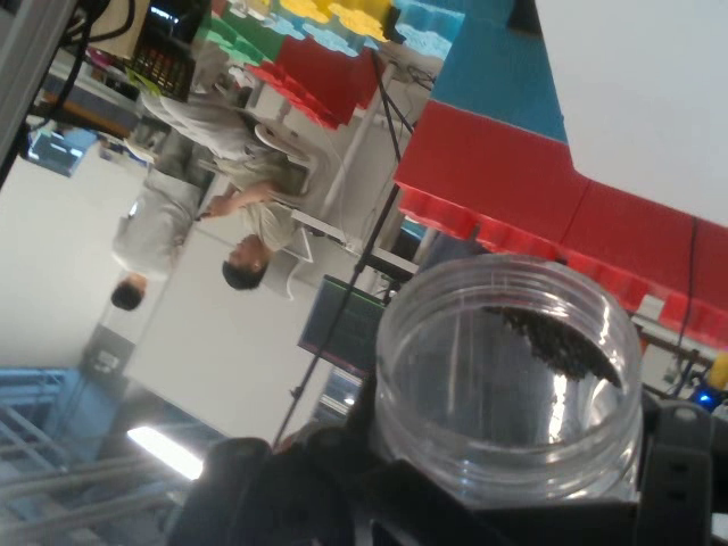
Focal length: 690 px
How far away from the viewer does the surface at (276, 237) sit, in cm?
297.9

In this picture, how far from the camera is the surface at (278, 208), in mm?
2937

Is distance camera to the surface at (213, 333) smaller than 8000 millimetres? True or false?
true

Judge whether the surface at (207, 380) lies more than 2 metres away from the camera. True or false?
true

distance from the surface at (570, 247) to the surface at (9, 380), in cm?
531.4

